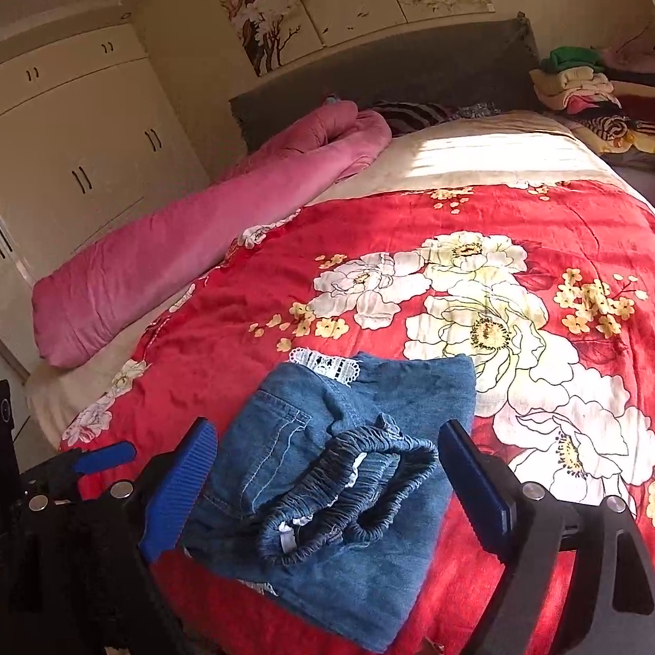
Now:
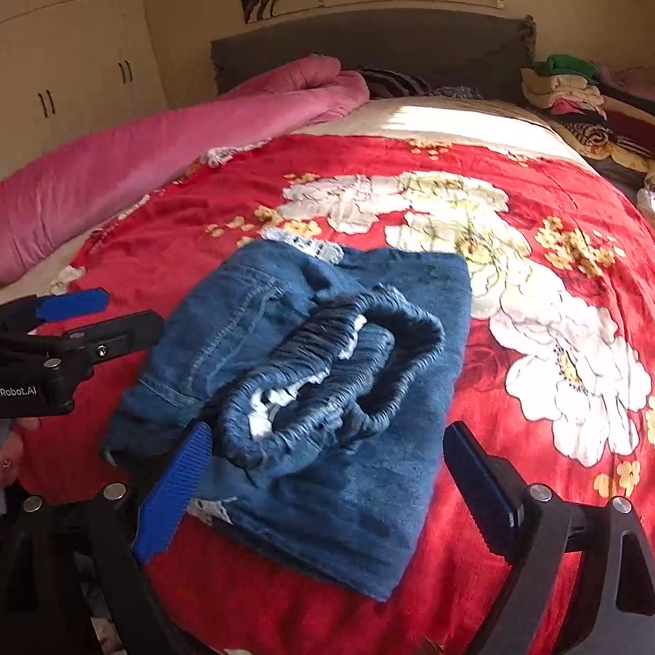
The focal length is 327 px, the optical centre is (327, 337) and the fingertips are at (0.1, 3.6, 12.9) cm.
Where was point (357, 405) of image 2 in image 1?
[357, 524]
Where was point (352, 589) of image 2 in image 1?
[356, 644]
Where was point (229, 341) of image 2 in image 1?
[265, 471]
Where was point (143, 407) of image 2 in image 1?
[209, 517]
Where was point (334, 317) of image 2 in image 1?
[336, 461]
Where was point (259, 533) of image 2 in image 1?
[296, 603]
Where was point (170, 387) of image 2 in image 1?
[227, 504]
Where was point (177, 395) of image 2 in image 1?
[232, 510]
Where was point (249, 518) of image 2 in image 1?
[289, 592]
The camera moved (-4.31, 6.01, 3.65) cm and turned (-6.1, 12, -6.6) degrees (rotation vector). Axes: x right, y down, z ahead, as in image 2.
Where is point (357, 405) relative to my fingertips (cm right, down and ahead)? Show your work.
Match in image 1: (357, 524)
Lens distortion: noticeable, but triangulation still works here
Corrected for the turn = (357, 524) rotated by (6.1, -12, 6.6) degrees = (270, 480)
Parallax in x = 270 − 357 = -87 px
Pixels from centre = 270 − 327 = -57 px
Depth = (focal length × move right − pixels from centre × move ahead) / parallax = (327 × (-4.31) − (-57) × 3.65) / (-87) = (-1409.37 − (-208.05)) / (-87) = -1201.32 / (-87) = 13.8 cm
Right of the camera = (x − centre x) × depth / focal length = (357 − 327) × 13.8 / 327 = 1.3 cm
Down from the camera = (y − centre y) × depth / focal length = (405 − 337) × 13.8 / 327 = 2.9 cm
Offset = (right, down, depth) − fingertips = (1.3, 2.9, 13.8) − (0.1, 3.6, 12.9) = (1.2, -0.7, 0.9) cm
Is that point where the fingertips would close? maybe
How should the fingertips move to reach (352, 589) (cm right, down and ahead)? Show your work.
Match in image 1: (356, 644)
Lens distortion: too large to triangulate
Depth by eye ≈ 11.2 cm
Right of the camera ≈ 1.1 cm
Down from the camera ≈ 11.1 cm
Offset = (right, down, depth) − fingertips = (1.1, 11.1, 11.2) − (0.1, 3.6, 12.9) = (1.0, 7.5, -1.7) cm
Is that point where the fingertips would close? no
